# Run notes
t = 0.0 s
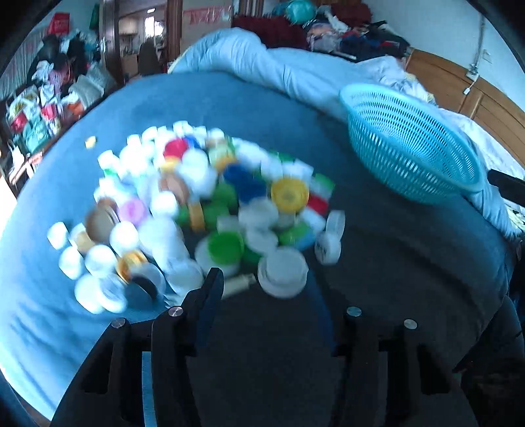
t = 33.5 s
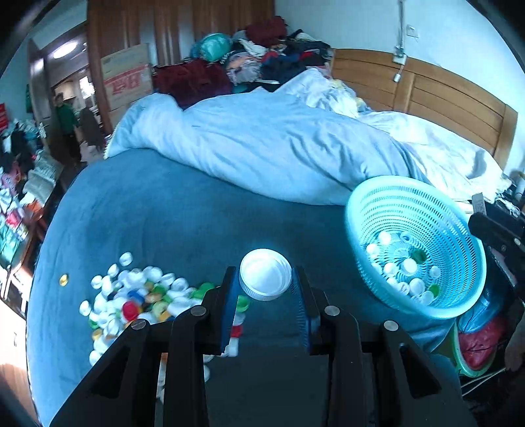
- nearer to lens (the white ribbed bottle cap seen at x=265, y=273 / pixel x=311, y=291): pixel x=311, y=291
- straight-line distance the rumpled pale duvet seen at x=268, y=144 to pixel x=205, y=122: 16.0 in
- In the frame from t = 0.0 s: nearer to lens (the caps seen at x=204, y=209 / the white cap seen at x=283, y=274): the white cap
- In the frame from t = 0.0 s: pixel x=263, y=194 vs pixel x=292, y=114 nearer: pixel x=263, y=194
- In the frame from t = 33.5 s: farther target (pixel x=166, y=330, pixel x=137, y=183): pixel x=137, y=183
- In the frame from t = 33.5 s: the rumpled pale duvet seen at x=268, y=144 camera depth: 24.6 in
